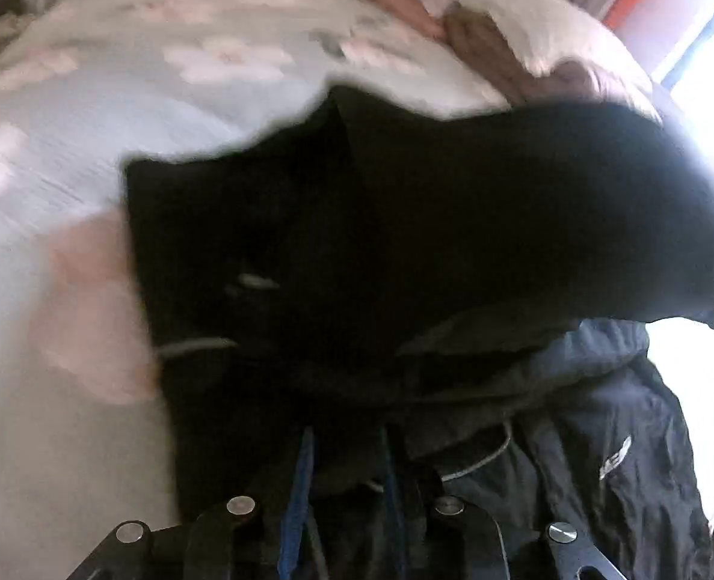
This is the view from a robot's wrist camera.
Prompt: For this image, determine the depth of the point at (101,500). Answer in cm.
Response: 13.7 centimetres.

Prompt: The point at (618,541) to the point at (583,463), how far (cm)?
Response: 9.2 centimetres.

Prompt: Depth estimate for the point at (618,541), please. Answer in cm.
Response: 20.3 centimetres.

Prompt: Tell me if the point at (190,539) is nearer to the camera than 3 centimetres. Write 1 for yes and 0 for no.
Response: 0

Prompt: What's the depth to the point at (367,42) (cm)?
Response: 67.2 centimetres.

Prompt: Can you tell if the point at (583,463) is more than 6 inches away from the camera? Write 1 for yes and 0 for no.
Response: 1

